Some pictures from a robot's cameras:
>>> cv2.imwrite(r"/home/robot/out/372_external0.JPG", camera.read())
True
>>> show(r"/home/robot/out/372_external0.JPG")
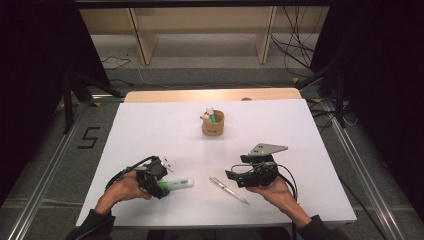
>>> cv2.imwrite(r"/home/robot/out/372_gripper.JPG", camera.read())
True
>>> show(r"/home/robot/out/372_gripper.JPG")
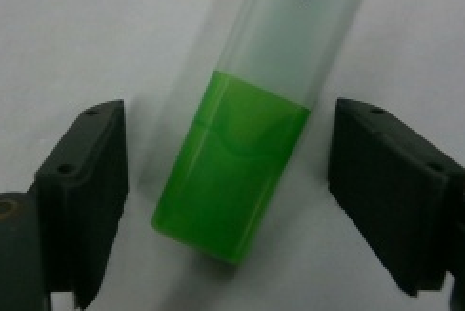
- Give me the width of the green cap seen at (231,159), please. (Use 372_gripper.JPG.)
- 0.024 m
